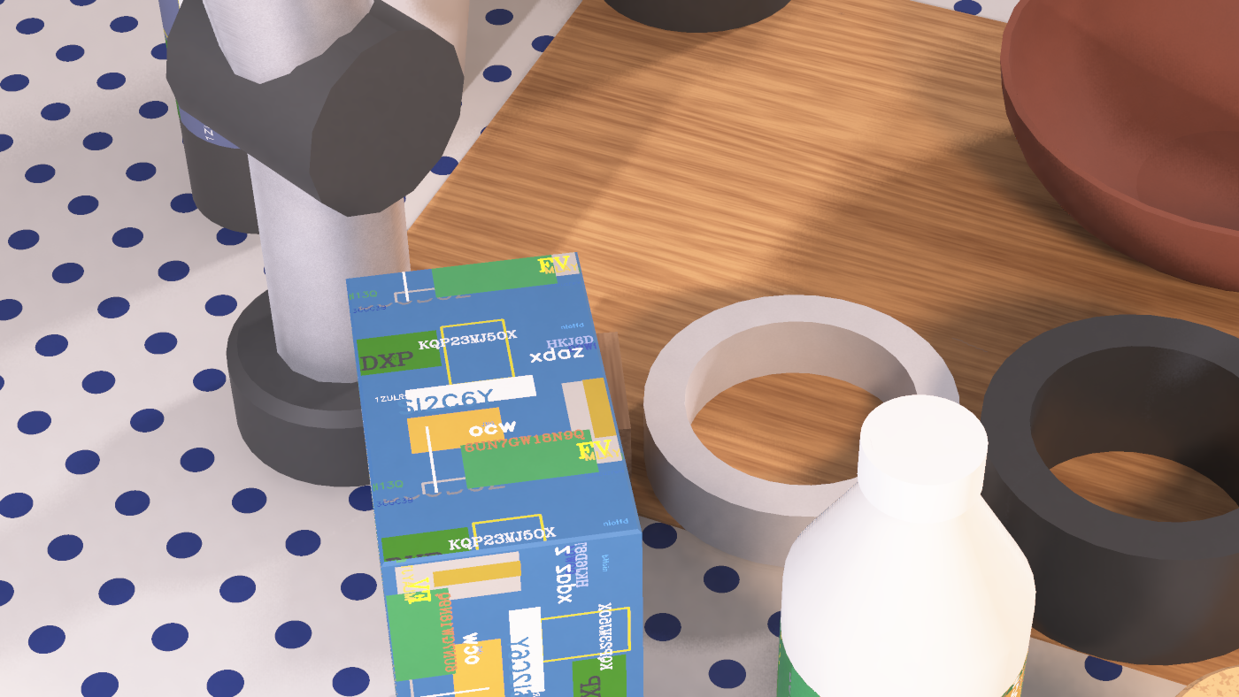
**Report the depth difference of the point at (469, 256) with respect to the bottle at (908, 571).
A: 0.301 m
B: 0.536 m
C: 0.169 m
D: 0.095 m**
A: 0.301 m

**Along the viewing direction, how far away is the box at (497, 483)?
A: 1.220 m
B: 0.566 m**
B: 0.566 m

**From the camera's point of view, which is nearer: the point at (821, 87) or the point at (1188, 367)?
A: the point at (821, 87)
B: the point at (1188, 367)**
B: the point at (1188, 367)

